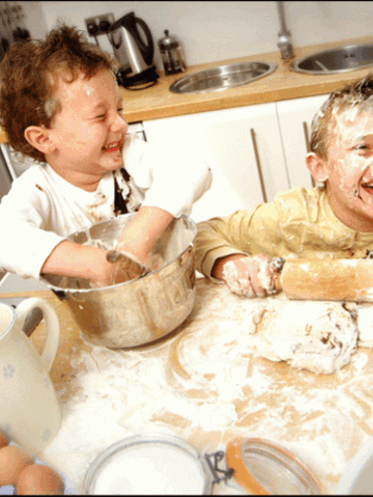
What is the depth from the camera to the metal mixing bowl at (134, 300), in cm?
60.6
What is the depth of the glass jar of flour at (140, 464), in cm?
39.5
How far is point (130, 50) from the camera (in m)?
1.90
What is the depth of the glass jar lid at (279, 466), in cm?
41.2
